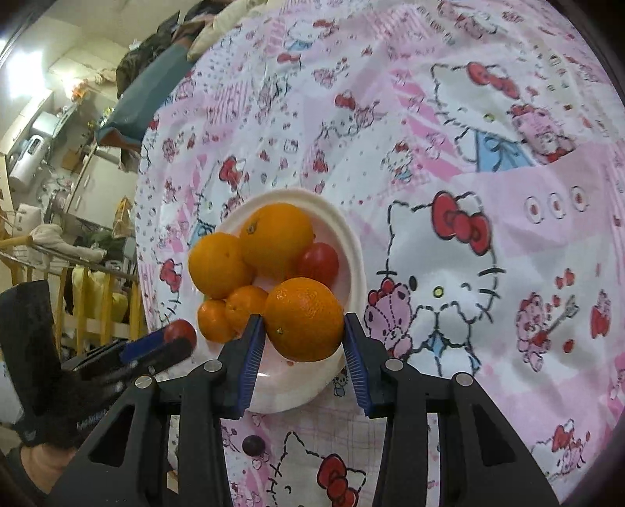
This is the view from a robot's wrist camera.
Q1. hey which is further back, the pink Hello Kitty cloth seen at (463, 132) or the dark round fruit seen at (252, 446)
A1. The dark round fruit

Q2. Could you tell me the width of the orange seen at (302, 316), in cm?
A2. 3.7 cm

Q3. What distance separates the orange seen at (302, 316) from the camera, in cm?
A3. 10.3 cm

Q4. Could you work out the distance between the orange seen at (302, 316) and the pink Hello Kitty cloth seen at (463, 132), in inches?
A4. 6.9 in

